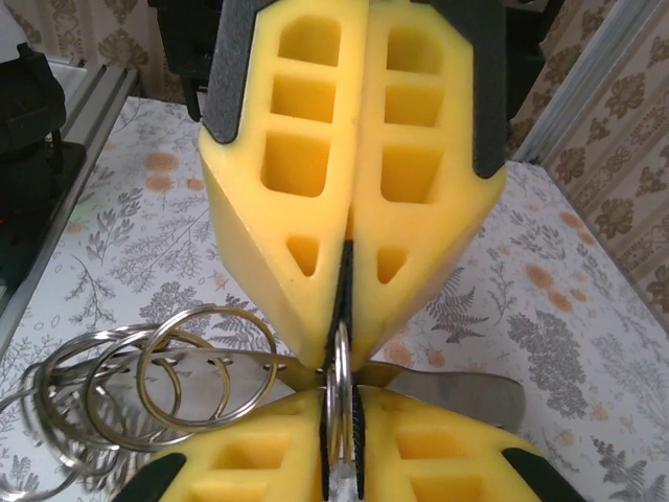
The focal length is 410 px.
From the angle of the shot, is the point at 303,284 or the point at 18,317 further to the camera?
the point at 18,317

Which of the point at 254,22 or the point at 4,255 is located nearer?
the point at 254,22

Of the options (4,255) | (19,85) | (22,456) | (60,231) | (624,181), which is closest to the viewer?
(22,456)

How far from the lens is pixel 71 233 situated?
1.280 ft

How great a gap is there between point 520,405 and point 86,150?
21.40 inches

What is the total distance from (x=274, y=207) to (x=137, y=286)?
35.4 centimetres

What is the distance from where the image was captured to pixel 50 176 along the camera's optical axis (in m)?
0.397

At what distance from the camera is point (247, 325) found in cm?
37.0

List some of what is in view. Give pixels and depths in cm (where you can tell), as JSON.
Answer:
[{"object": "keyring", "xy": [340, 388]}, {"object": "flat silver blade", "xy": [461, 392], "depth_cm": 37.6}]

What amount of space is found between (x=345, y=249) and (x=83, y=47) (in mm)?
712

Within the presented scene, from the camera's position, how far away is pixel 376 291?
6.2 centimetres

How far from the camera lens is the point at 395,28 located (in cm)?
7.3

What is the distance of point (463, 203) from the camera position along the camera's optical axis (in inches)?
2.60

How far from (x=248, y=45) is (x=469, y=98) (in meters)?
0.039

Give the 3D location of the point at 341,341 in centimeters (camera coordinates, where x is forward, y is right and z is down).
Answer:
(6.0, 0.1, 1.3)

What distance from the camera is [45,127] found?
0.331 metres

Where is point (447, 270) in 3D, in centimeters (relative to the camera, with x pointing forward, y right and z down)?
(7.3, 2.0, 0.3)

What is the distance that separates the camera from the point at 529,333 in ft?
1.492
